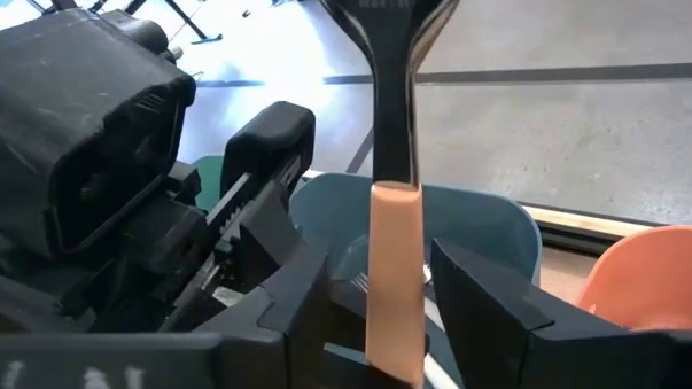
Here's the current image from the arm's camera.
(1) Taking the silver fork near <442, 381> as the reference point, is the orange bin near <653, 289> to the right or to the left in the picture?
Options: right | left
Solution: right
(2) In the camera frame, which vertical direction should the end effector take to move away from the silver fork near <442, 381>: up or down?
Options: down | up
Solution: up
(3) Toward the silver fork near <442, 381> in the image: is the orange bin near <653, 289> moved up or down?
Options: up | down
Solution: down
